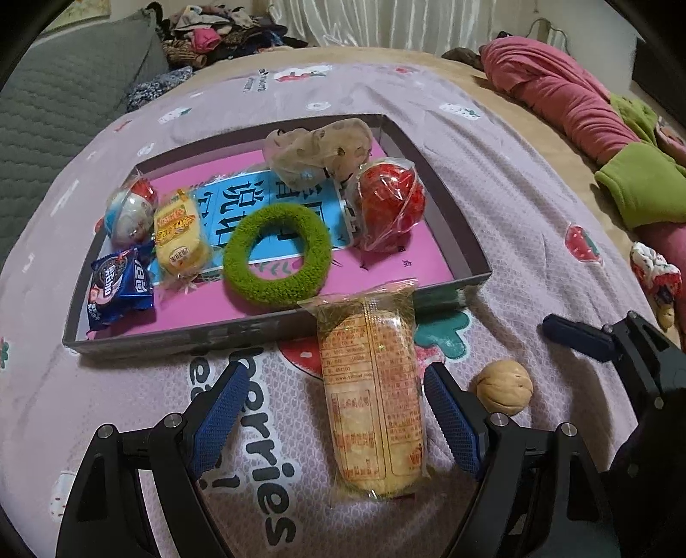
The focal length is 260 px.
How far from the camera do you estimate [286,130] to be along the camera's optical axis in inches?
9.73

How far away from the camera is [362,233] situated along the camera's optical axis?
169 millimetres

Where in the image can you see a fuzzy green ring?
(279, 253)

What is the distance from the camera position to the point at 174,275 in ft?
0.504

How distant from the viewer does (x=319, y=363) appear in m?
0.146

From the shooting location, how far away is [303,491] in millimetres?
104

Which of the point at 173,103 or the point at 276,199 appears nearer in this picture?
the point at 276,199

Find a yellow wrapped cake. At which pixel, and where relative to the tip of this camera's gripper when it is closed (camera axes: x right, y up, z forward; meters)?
[178, 236], offset (-0.111, 0.075, 0.026)

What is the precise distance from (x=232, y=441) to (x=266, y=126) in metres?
0.290

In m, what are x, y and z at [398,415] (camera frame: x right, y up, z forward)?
(0.024, -0.049, 0.097)

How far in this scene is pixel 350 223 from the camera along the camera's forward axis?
0.196 meters

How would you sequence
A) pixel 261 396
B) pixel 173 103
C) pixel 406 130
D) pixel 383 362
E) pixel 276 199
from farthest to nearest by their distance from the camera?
pixel 173 103 → pixel 406 130 → pixel 276 199 → pixel 261 396 → pixel 383 362

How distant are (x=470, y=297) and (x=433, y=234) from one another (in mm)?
60

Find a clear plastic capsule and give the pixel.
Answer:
(130, 214)

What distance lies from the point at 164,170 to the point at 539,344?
1.310ft

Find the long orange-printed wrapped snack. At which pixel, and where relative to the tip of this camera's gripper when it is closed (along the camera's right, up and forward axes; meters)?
(373, 404), offset (0.014, -0.009, -0.032)

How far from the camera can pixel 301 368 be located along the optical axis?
0.471 feet

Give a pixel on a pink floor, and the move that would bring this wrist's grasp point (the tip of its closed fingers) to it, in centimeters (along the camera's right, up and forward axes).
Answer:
(434,256), offset (6.8, 6.1, 4.7)

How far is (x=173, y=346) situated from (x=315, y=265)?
100 mm

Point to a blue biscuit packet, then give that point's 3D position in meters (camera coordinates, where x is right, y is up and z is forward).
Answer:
[120, 287], at (-0.151, 0.004, 0.138)

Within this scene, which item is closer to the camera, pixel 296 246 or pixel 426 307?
pixel 426 307

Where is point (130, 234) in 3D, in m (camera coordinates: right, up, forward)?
(-0.177, 0.051, 0.170)

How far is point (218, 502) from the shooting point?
3.87 inches
